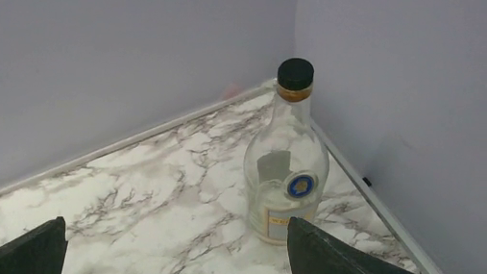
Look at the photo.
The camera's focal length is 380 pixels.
Would nudging the bottle at <286, 157> a little to the left in the camera's view make the gap between the bottle at <286, 157> and the gripper larger or smaller?
a) larger
b) smaller
Answer:
b
Would a small move of the gripper to the camera's right take it farther from the bottle at <286, 157>?
a) no
b) yes
Answer:
a
If this photo were flipped upside down, would the black cap at <295, 73> appear above the bottle at <286, 157>?
a) yes
b) no
Answer:
b
